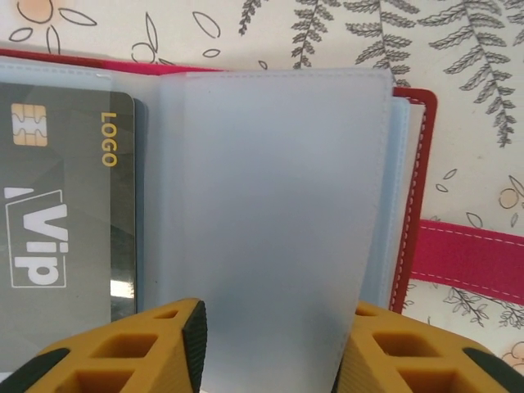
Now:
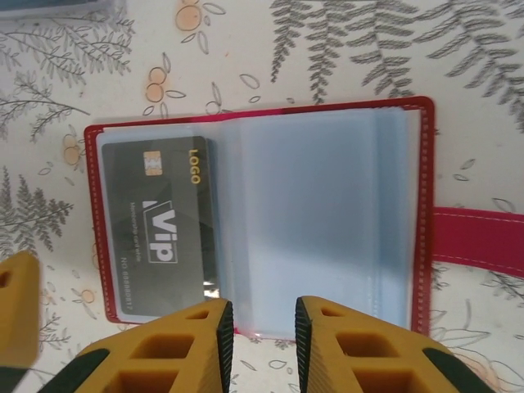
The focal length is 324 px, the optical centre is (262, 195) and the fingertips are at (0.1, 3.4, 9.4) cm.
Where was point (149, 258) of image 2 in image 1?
[12, 280]
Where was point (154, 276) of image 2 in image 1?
[20, 308]
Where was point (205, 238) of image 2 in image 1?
[119, 250]
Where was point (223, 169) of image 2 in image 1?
[159, 148]
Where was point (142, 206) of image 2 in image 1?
[3, 196]
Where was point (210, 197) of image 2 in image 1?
[133, 190]
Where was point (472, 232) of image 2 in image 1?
[445, 248]
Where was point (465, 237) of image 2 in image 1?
[439, 253]
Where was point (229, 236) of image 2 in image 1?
[159, 247]
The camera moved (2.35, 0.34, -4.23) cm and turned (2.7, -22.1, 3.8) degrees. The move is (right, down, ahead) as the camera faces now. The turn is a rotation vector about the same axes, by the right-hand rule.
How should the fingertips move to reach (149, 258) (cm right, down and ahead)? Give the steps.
In image 1: (12, 280)
Lens distortion: small
Without the rotation = (12, 280) rotated by (-2.7, 22.1, -3.8) degrees = (175, 290)
Disparity in y = 290 - 258 = 32 px
Pixels from centre = 290 - 195 = 95 px
Depth = (focal length * move down - pixels from centre * move ahead) / disparity = (324 * 0.34 - 95 * (-4.23)) / 32 = (110.16 - (-401.85)) / 32 = 512.01 / 32 = 16.0 cm
Right of the camera = (x - centre x) * depth / focal length = (149 - 262) * 16.0 / 324 = -5.6 cm
Down from the camera = (y - centre y) * depth / focal length = (258 - 195) * 16.0 / 324 = 3.1 cm
Offset = (right, down, depth) - fingertips = (-5.6, 3.1, 16.0) - (0.1, 3.4, 9.4) = (-5.7, -0.3, 6.6) cm
If I closed now, would that point be between the fingertips? no
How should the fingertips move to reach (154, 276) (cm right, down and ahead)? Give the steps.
In image 1: (20, 308)
Lens distortion: small
Without the rotation = (20, 308) rotated by (-2.7, 22.1, -3.8) degrees = (182, 314)
Disparity in y = 314 - 276 = 38 px
Pixels from centre = 314 - 195 = 119 px
Depth = (focal length * move down - pixels from centre * move ahead) / disparity = (324 * 0.34 - 119 * (-4.23)) / 38 = (110.16 - (-503.37)) / 38 = 613.53 / 38 = 16.1 cm
Right of the camera = (x - centre x) * depth / focal length = (154 - 262) * 16.1 / 324 = -5.4 cm
Down from the camera = (y - centre y) * depth / focal length = (276 - 195) * 16.1 / 324 = 4.0 cm
Offset = (right, down, depth) - fingertips = (-5.4, 4.0, 16.1) - (0.1, 3.4, 9.4) = (-5.5, 0.6, 6.7) cm
If I closed now, would that point be between the fingertips? no
